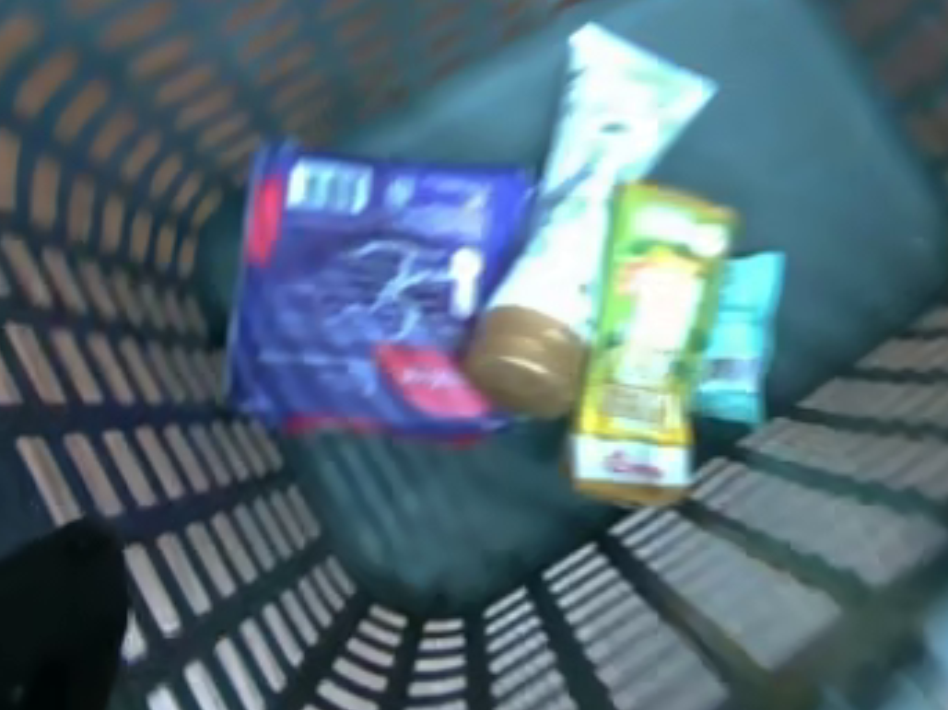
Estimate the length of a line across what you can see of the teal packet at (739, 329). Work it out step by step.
Physical size ~ 7.9 cm
Opposite edges: (728, 418), (748, 257)
Size in pixels = sqrt((748 - 728)**2 + (418 - 257)**2) = 162 px
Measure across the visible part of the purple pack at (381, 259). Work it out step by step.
Physical size ~ 11.7 cm
Opposite edges: (363, 429), (392, 160)
Size in pixels = sqrt((392 - 363)**2 + (429 - 160)**2) = 271 px
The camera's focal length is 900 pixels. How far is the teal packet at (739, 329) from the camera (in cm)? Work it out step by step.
Distance from the camera = focal length * physical size / size in pixels = 900 * 7.9 / 162 = 43.9 cm
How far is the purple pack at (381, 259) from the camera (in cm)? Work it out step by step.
Distance from the camera = focal length * physical size / size in pixels = 900 * 11.7 / 271 = 38.9 cm
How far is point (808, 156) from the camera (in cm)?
48.3
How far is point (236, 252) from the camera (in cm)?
41.4
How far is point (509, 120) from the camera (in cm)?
47.0
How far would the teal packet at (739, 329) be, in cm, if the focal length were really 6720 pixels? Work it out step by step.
Distance from the camera = focal length * physical size / size in pixels = 6720 * 7.9 / 162 = 327.7 cm
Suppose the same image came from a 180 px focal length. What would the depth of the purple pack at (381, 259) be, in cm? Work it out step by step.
Distance from the camera = focal length * physical size / size in pixels = 180 * 11.7 / 271 = 7.8 cm
